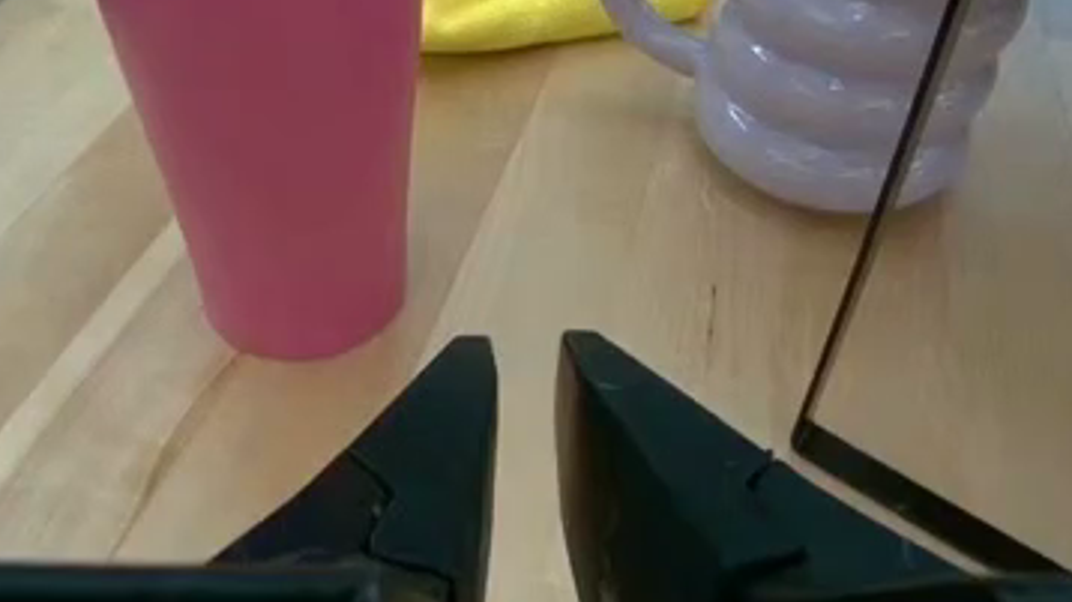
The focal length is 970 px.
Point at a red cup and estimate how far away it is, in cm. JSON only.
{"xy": [259, 52], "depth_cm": 19.8}
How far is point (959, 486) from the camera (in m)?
0.23
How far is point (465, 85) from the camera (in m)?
0.37
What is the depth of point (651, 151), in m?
0.34
